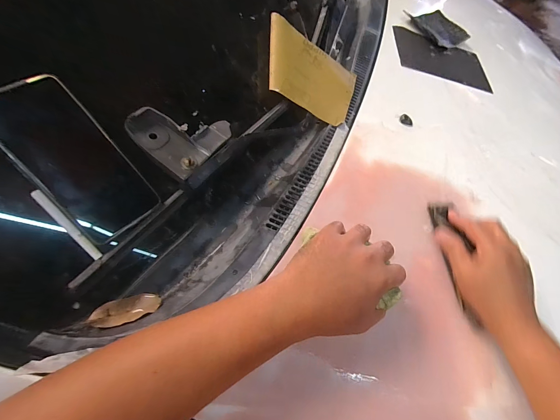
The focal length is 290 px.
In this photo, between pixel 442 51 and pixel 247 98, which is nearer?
pixel 247 98

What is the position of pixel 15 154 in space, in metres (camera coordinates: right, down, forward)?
(-0.245, -0.052, 0.275)

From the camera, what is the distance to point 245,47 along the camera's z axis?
46.2cm

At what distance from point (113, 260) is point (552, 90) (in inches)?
40.01

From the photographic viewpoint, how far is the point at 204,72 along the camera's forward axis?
16.12 inches

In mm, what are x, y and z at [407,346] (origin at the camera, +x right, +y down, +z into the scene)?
(146, 156, 335)

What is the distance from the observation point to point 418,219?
0.415 metres

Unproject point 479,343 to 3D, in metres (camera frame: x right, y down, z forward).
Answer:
(0.246, 0.164, 0.356)

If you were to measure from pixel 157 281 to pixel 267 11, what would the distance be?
479 mm

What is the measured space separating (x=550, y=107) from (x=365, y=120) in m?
0.536

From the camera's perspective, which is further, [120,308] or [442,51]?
[442,51]

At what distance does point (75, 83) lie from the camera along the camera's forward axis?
0.990 ft

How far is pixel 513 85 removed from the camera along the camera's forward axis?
65.6 cm

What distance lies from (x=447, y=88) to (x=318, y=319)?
1.822 ft

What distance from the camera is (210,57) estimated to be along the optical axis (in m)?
0.420

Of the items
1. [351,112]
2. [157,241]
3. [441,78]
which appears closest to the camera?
[157,241]

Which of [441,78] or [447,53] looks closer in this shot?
[441,78]

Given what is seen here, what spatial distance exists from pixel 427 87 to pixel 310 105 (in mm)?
267

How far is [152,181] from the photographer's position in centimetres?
32.6

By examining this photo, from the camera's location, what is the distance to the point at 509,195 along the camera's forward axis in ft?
1.567

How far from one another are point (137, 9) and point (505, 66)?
2.735 feet

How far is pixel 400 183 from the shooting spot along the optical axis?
0.435 metres

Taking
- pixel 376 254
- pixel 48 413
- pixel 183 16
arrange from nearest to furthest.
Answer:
pixel 48 413
pixel 376 254
pixel 183 16
